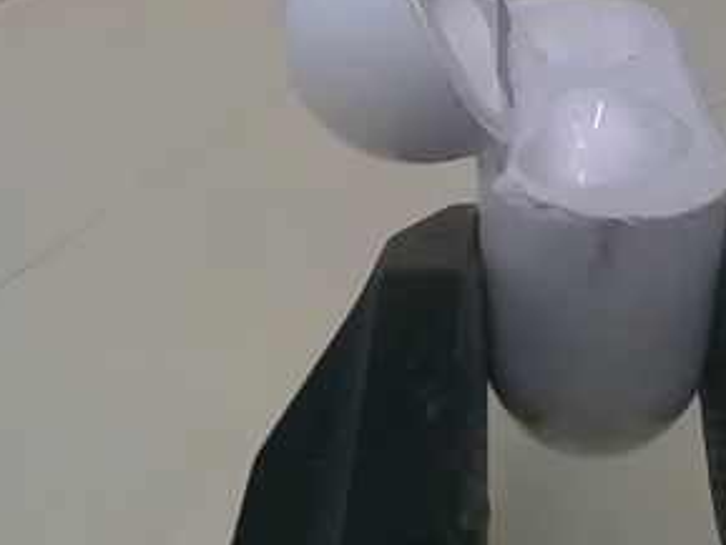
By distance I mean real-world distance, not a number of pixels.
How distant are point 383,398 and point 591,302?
0.058ft

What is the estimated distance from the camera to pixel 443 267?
7.9 centimetres

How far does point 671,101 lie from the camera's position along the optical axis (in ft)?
0.252

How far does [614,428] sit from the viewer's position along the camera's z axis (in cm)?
8.2

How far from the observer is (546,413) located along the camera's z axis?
8.3 cm

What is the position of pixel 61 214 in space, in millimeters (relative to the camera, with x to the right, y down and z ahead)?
(-84, -17, 293)

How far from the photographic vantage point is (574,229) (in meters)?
0.070

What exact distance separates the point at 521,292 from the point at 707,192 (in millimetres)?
16

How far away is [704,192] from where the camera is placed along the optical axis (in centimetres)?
7.1

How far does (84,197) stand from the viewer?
11.69 inches

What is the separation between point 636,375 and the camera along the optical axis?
7.8 cm

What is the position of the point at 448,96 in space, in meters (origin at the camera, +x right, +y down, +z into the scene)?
(0.006, -0.013, 0.073)

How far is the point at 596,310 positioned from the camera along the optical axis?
0.242ft

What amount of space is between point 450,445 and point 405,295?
0.048 feet

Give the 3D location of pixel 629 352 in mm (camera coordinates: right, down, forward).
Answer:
(21, 6, 76)
